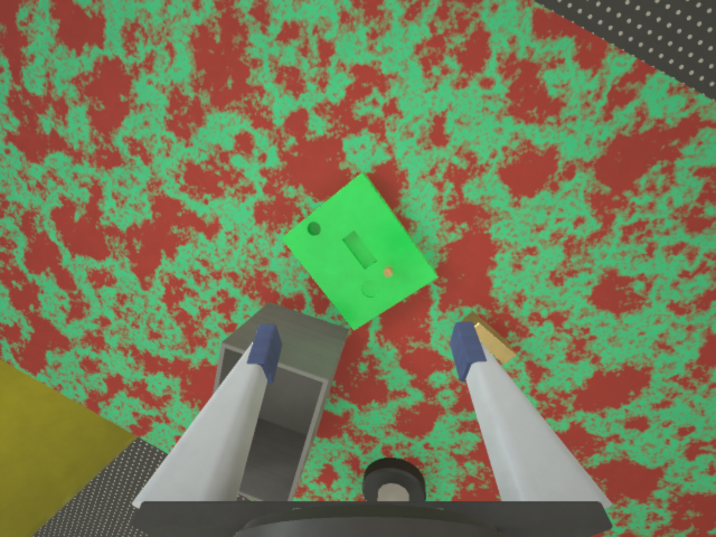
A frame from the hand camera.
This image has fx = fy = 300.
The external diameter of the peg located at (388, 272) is 0.9 centimetres.
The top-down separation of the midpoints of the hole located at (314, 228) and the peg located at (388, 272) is 9.5 centimetres.
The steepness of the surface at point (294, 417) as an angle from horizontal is 0°.
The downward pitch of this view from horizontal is 72°.
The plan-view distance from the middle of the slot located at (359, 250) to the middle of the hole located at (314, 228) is 5.6 centimetres.
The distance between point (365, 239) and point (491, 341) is 17.6 centimetres.
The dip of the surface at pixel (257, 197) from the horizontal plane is 0°.
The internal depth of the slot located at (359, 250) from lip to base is 0.8 centimetres.
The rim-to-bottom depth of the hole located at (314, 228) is 1.1 centimetres.
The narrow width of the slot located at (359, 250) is 1.8 centimetres.
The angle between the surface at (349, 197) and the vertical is 90°.
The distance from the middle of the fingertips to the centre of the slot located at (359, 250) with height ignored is 3.2 centimetres.
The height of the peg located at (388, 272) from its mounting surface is 1.2 centimetres.
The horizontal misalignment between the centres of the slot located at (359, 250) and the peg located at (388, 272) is 3.9 centimetres.
